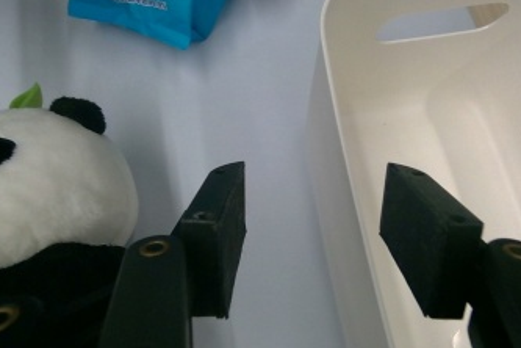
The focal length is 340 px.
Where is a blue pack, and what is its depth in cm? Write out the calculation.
Pixel: (168, 7)
Edges: (69, 11), (219, 11)
Size in pixels = 219 - 69 = 150 px
Actual size ≈ 12.4 cm
Depth = focal length · actual size / size in pixels = 340 · 12.4 / 150 = 28.1 cm
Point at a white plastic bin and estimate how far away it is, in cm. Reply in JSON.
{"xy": [477, 105], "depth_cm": 28.7}
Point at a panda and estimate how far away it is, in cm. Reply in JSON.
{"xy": [46, 204], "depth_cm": 17.3}
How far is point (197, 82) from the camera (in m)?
0.303
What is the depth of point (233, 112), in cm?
29.6
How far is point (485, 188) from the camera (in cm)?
27.5
